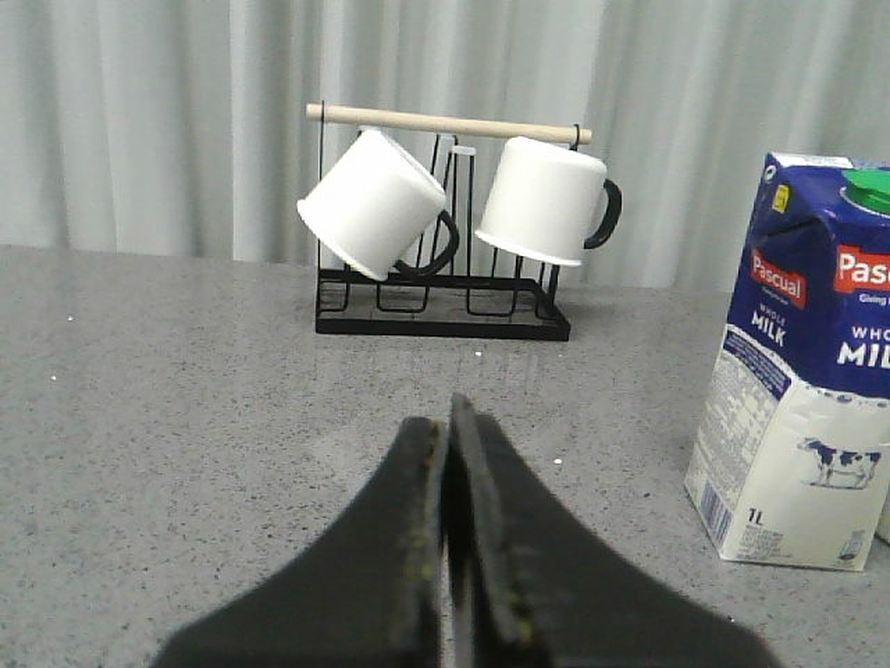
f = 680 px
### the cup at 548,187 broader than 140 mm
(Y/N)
N

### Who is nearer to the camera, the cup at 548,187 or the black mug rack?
That would be the cup.

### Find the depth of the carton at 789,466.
I'd say 332 mm.

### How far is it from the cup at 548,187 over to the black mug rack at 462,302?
Close to 187 mm.

